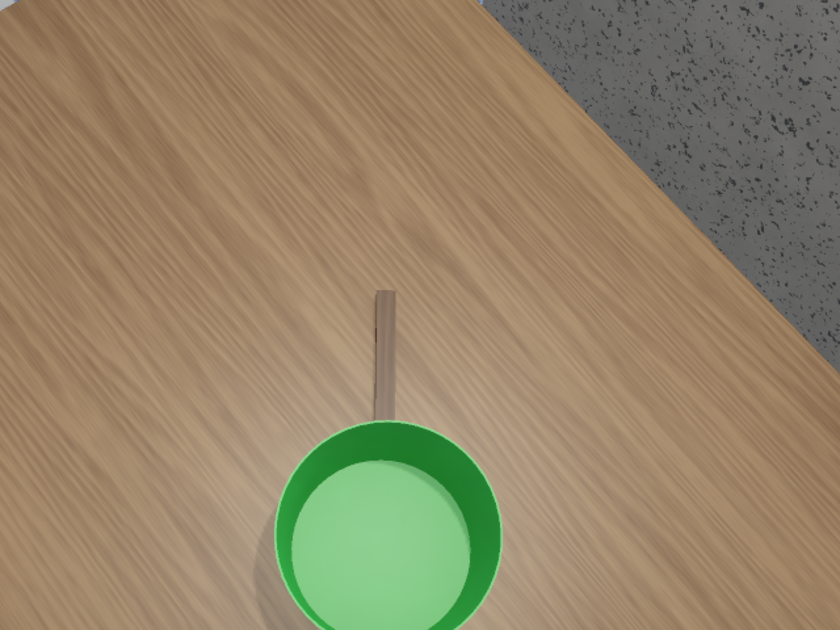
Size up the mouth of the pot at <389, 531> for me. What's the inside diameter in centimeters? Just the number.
12.0
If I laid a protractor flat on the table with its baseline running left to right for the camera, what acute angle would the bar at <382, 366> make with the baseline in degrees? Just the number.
90
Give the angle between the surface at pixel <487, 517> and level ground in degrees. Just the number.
85
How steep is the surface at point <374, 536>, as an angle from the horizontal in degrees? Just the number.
0
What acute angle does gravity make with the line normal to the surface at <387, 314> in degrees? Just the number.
0
